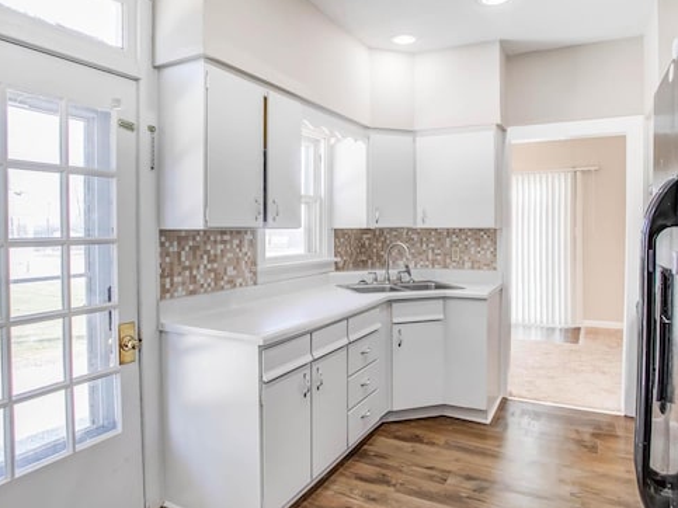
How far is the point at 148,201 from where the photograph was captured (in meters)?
2.18

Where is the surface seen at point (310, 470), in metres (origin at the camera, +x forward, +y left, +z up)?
(2.35, 0.13, -1.04)

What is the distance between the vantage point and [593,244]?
20.1ft

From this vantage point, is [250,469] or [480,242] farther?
[480,242]

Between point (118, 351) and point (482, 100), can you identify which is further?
point (482, 100)

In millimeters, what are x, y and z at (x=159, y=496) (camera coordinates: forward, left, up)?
(2268, 830, -1118)

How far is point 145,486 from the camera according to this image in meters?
2.21

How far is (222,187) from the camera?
220 centimetres

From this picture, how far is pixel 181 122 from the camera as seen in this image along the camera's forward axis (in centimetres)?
215

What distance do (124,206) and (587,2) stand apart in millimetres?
2814

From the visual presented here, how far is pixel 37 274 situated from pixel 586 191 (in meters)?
6.11

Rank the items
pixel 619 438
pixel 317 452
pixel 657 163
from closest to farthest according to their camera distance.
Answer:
pixel 657 163 → pixel 317 452 → pixel 619 438

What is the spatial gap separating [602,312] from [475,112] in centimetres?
399

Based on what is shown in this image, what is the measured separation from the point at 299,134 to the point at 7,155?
1437 mm

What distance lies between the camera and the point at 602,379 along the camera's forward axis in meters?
4.12

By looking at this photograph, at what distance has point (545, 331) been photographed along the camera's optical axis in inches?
233

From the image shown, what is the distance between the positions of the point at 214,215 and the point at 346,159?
66.8 inches

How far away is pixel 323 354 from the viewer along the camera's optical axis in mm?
2414

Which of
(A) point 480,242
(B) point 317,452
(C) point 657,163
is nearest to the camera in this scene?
(C) point 657,163

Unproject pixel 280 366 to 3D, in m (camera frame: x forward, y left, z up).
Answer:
(2.10, 0.25, -0.49)

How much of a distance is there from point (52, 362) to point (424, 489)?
179 centimetres

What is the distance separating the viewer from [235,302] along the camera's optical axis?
269cm
